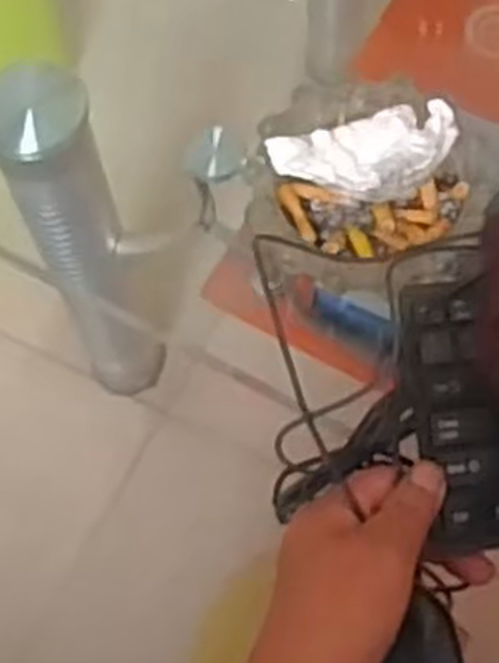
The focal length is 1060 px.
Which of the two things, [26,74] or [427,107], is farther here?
[26,74]

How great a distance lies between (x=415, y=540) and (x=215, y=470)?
542mm

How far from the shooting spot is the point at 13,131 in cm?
63.2

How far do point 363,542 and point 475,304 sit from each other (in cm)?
13.2

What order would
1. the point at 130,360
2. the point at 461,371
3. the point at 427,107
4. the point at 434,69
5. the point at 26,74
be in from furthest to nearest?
the point at 130,360 > the point at 434,69 > the point at 26,74 > the point at 427,107 > the point at 461,371

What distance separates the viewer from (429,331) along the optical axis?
51.3 centimetres

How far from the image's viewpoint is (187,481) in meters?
0.992

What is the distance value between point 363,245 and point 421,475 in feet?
0.437

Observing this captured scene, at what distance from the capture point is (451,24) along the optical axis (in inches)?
33.45

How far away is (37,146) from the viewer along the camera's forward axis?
638 mm

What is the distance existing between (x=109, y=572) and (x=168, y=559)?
0.052 meters

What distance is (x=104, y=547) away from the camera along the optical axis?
98.5cm

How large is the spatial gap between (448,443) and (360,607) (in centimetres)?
9.5

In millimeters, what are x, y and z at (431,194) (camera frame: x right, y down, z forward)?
(96, -72, 551)

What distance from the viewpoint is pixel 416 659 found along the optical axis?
0.453 meters

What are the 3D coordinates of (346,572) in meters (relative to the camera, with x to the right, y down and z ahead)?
(0.040, 0.097, 0.447)

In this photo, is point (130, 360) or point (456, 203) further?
point (130, 360)

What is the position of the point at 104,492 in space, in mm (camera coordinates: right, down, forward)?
(-127, 142, 1002)

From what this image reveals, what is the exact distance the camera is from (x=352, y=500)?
47.9 centimetres

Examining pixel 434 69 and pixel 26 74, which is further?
pixel 434 69

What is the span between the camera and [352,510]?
1.562ft

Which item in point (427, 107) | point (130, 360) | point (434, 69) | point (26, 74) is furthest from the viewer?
point (130, 360)

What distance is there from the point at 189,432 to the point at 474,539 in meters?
0.544
